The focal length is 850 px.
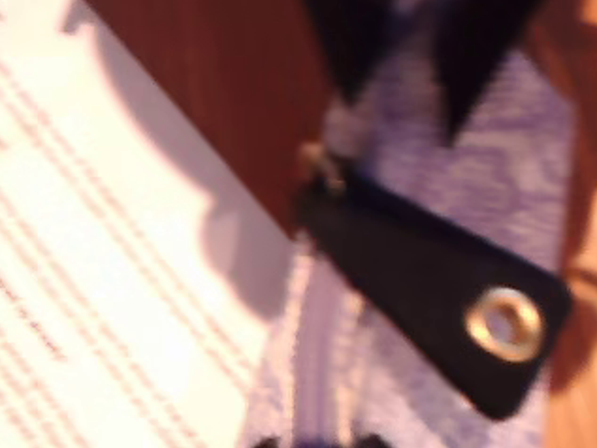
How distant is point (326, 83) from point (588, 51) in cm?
6.3

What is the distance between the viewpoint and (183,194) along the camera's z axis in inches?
8.31

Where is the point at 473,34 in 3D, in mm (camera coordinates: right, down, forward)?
(24, -25, 117)

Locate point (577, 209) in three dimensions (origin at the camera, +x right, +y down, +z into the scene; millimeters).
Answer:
(65, -3, 201)

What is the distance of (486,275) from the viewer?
0.101 metres

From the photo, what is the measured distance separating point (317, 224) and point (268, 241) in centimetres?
9.1

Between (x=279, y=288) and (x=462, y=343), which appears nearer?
(x=462, y=343)

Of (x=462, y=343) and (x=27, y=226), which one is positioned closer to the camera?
(x=462, y=343)

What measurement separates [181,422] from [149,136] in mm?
72

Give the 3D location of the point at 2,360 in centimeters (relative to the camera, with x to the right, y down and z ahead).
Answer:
(-7.2, 3.3, 20.6)

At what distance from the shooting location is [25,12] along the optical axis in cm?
22.6

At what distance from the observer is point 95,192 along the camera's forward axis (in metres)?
0.213

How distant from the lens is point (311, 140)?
0.211 metres

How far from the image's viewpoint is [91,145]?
0.216 metres

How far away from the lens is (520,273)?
0.099 m

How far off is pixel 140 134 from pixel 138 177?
0.011 metres

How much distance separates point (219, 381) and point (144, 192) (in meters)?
0.051

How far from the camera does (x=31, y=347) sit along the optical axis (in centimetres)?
20.6

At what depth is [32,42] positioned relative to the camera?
0.224m

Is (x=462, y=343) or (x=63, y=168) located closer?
(x=462, y=343)

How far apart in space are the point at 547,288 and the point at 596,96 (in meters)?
0.123
